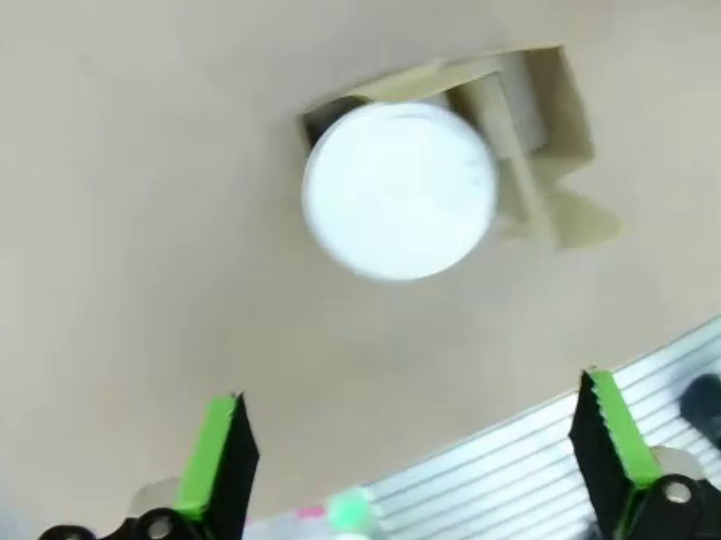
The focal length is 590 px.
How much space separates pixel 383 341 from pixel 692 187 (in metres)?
0.31

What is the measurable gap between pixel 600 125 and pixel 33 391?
1.813ft

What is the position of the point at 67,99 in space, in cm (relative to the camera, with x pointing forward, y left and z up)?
(41.0, 23.2, 13.2)

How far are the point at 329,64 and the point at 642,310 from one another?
35.1 centimetres

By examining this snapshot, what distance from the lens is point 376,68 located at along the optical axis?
1.387 ft

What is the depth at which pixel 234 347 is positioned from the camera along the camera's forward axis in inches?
18.88

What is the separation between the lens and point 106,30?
397 mm

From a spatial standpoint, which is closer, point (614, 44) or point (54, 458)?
point (614, 44)

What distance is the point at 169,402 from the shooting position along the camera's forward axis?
0.49 m

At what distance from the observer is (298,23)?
40.9 cm

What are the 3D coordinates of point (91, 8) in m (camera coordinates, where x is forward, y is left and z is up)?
(0.391, 0.209, 0.200)

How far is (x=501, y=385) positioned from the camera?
508 mm

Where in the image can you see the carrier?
(530,127)

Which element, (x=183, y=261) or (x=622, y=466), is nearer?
(x=622, y=466)

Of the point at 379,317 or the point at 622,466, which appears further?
the point at 379,317

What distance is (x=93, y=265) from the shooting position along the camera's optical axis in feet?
1.48

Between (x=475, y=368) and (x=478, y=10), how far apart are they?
298mm

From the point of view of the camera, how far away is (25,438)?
49.3 cm
